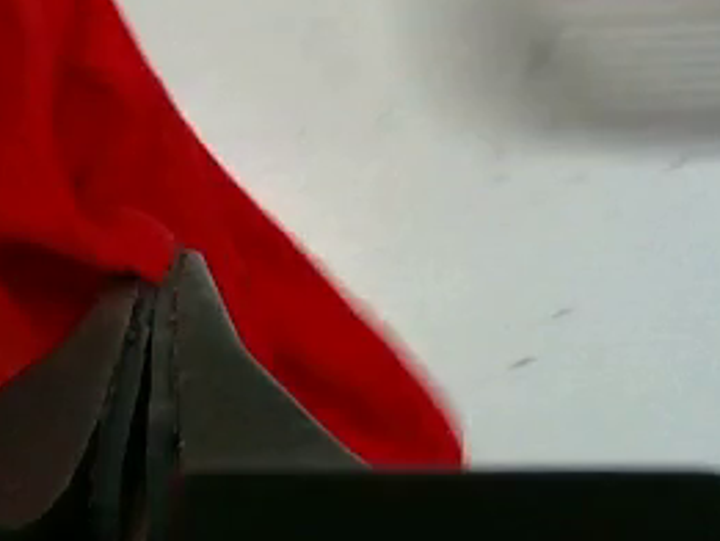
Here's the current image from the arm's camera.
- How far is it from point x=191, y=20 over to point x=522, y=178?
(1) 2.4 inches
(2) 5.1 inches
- 2
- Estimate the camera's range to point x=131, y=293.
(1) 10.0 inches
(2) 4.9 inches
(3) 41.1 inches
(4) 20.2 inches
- 2
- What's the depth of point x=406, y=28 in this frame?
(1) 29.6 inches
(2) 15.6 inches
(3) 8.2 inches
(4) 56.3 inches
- 2
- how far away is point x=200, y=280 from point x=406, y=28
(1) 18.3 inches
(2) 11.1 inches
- 2
